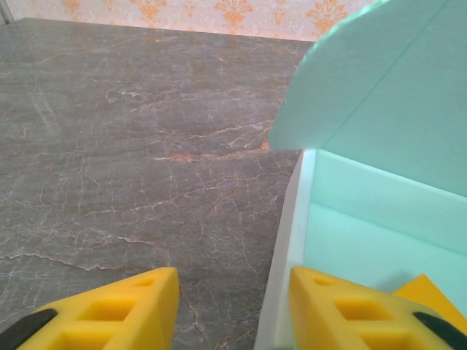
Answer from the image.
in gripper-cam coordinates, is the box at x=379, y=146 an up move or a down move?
Up
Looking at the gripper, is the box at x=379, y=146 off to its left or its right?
Right
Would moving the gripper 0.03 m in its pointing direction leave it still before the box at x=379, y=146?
Yes
